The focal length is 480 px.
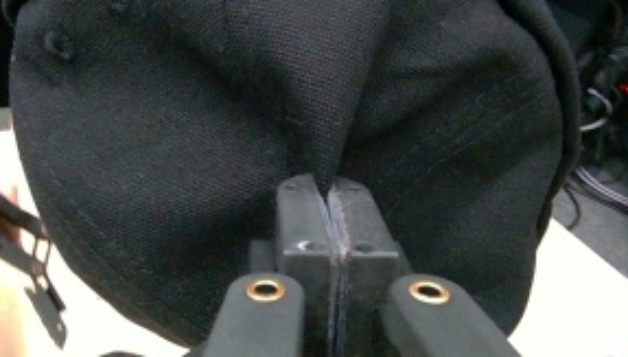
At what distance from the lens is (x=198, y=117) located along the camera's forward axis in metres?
0.111

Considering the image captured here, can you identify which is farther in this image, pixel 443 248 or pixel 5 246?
pixel 5 246

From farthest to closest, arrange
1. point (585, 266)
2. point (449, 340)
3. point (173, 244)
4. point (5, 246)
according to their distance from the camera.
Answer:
point (585, 266)
point (5, 246)
point (173, 244)
point (449, 340)

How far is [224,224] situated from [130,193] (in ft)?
0.080

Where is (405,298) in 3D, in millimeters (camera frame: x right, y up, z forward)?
(13, -17, 69)

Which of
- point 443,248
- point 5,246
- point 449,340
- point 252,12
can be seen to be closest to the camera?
point 449,340

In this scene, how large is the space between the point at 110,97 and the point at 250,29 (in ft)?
0.153

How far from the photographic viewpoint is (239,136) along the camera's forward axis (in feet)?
0.358

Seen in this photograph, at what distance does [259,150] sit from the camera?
109 millimetres

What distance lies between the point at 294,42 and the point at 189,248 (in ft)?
0.186

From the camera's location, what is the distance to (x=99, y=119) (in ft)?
0.387

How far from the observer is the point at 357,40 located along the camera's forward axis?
9.6 cm

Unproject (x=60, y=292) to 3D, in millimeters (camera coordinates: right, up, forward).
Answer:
(-210, -94, 375)

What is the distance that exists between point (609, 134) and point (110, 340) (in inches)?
71.40

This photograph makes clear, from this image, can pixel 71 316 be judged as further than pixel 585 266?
No

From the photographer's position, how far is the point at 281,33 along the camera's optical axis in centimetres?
9.3

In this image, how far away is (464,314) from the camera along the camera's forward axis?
0.065m

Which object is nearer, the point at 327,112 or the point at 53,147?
the point at 327,112

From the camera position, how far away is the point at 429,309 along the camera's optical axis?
0.066 m

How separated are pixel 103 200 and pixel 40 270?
185 millimetres

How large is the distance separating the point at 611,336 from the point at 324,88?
1.470 feet

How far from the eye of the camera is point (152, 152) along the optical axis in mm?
113

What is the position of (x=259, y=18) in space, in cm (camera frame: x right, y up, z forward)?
(-1.1, 3.1, 9.3)
